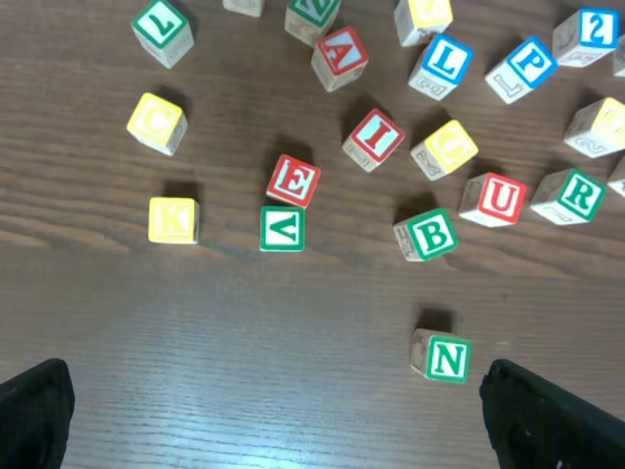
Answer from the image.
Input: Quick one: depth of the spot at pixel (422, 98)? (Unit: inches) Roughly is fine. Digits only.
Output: 13
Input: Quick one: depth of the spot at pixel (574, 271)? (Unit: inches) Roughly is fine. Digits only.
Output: 14
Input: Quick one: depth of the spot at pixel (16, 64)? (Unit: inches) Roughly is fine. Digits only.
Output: 12
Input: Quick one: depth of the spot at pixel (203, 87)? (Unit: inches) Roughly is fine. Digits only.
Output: 13
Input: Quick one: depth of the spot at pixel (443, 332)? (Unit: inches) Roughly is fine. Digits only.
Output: 13
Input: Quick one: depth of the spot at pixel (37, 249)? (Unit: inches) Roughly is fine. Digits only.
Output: 12
